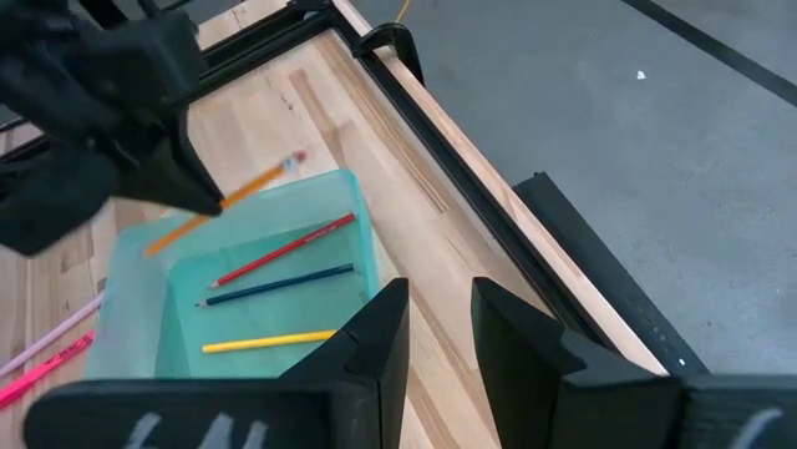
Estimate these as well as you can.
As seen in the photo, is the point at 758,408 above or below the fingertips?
below

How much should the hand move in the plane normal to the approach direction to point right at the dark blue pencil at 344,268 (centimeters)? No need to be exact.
7 cm to the left / 13 cm down

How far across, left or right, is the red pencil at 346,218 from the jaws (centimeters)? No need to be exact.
8 cm to the left

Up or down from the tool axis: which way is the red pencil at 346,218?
down

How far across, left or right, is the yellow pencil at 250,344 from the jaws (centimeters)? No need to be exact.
16 cm to the left

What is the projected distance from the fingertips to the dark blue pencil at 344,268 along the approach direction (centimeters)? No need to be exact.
27 cm

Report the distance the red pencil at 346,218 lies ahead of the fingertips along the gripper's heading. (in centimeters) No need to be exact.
32 cm

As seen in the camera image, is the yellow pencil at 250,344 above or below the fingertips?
below

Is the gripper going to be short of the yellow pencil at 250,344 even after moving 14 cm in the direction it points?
yes

